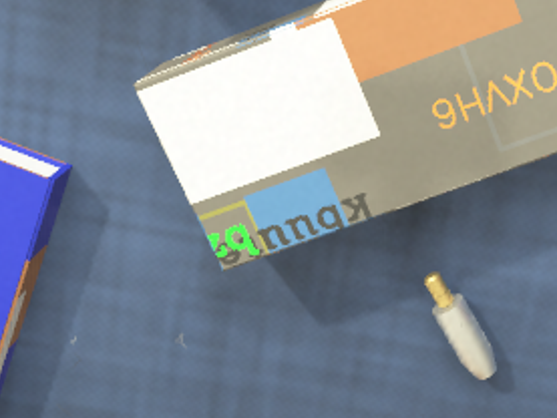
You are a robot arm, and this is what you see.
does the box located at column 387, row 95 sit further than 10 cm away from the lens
yep

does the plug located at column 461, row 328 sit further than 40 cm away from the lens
nope

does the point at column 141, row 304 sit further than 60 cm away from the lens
nope

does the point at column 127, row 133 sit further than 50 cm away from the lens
nope

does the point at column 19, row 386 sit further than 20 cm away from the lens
yep

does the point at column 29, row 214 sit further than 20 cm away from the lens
yep

